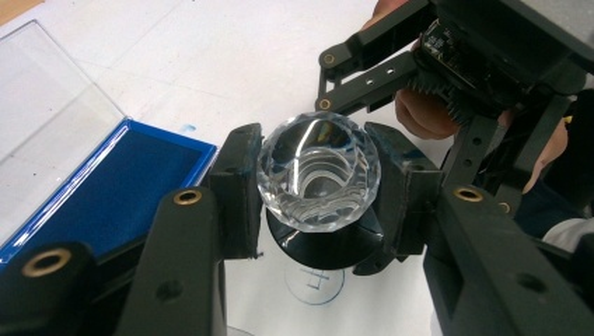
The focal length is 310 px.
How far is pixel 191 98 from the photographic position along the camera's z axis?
0.289 m

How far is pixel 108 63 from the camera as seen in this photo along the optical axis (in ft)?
1.027

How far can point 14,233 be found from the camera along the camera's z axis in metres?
0.188

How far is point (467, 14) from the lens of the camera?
0.107 m

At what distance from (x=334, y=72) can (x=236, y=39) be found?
243mm

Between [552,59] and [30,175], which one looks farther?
[30,175]

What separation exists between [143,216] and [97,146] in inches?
3.76

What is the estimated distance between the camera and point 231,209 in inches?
3.19

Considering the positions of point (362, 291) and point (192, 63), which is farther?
point (192, 63)

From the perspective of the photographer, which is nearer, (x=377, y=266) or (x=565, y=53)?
(x=565, y=53)

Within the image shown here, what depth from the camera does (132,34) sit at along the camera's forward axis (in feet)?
1.130

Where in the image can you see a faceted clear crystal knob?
(318, 171)

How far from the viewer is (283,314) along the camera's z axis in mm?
186

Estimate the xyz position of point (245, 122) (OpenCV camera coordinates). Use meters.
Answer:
(-0.047, -0.042, 0.275)

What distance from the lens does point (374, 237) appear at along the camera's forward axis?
104 mm

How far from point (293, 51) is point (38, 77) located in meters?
0.230

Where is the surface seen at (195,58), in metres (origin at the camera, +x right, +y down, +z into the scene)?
(-0.110, -0.119, 0.325)

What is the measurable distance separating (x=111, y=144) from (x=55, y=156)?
0.176 ft
